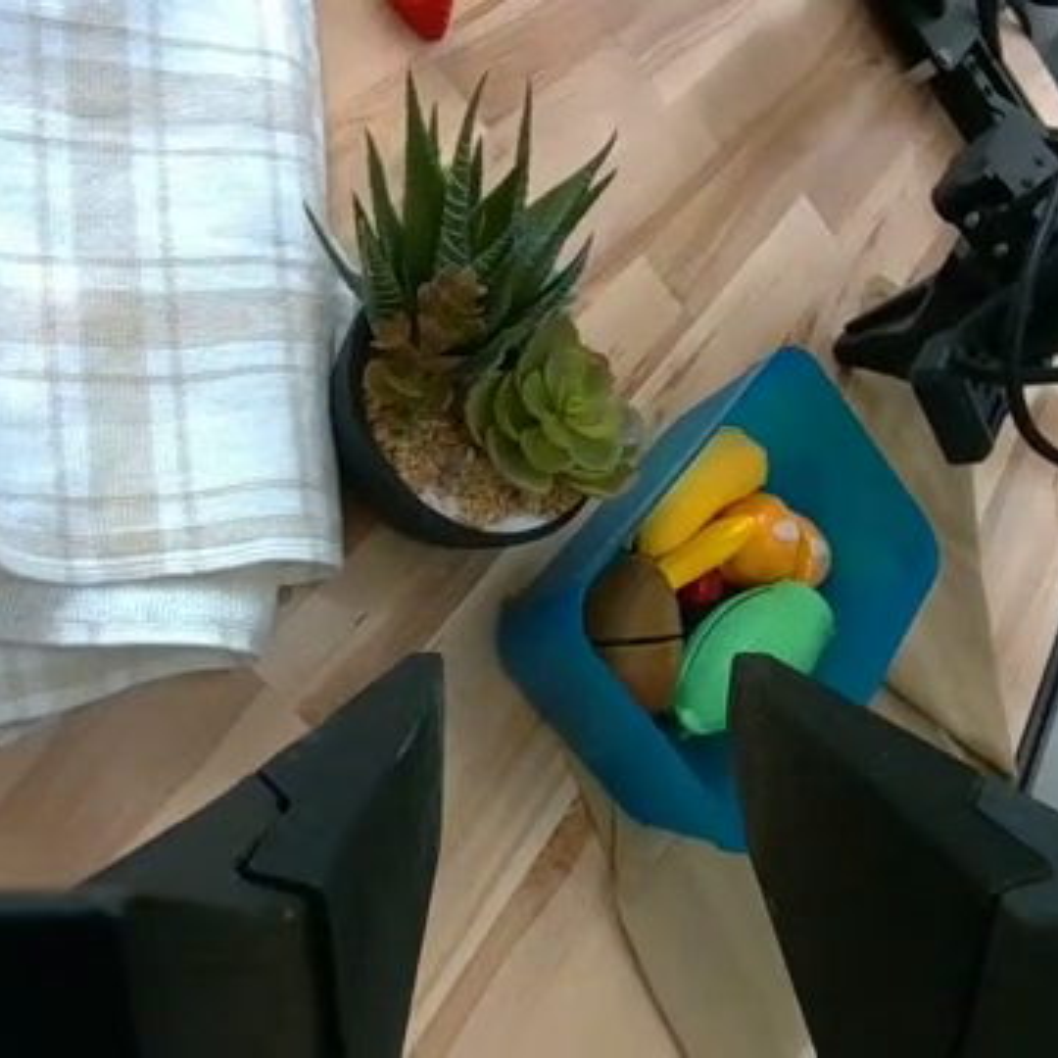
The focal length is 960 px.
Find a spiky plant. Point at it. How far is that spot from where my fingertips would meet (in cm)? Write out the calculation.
Where the fingertips would meet: pixel (605, 704), depth ≈ 11.0 cm
Spiky plant: pixel (462, 283), depth ≈ 27.2 cm
Forward = object depth - fingertip depth = 27.2 - 11.0 = 16.2 cm
Right of the fingertips ≈ -2.6 cm
Down from the fingertips ≈ -9.2 cm
Total distance = sqrt(forward^2 + right^2 + down^2) = sqrt(16.2^2 + (-2.6)^2 + (-9.2)^2) = 18.8 cm
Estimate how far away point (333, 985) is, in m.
0.062
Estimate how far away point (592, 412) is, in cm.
32.3
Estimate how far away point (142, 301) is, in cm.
30.2
